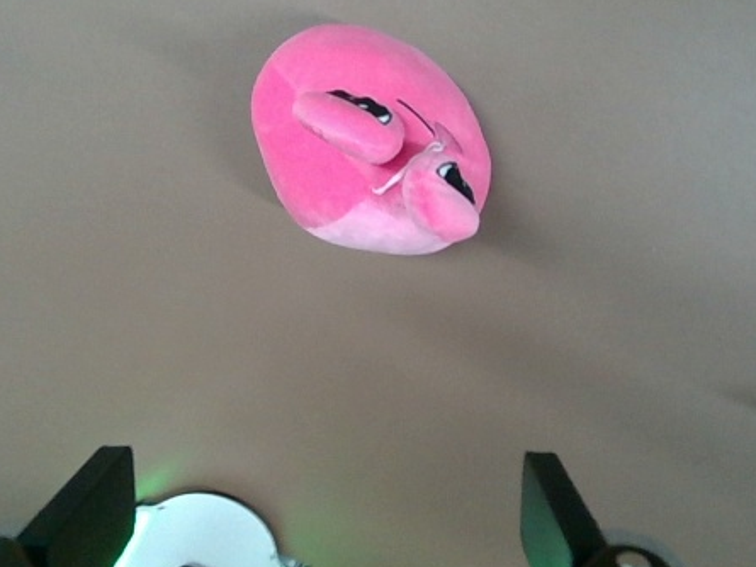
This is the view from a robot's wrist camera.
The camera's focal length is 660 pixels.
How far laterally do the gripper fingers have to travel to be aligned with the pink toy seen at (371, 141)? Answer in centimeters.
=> right: 1.1
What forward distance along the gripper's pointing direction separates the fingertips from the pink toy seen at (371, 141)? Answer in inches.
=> 7.9
